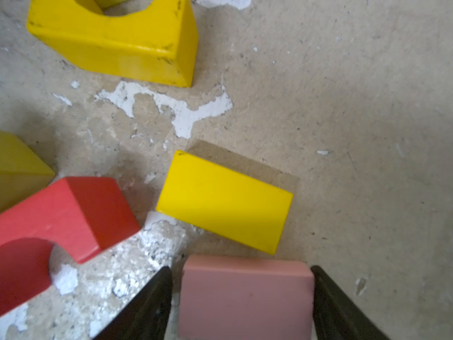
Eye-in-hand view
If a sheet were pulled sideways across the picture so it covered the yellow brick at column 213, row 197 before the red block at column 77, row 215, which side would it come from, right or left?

right

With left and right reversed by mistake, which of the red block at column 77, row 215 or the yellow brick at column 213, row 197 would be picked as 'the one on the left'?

the yellow brick

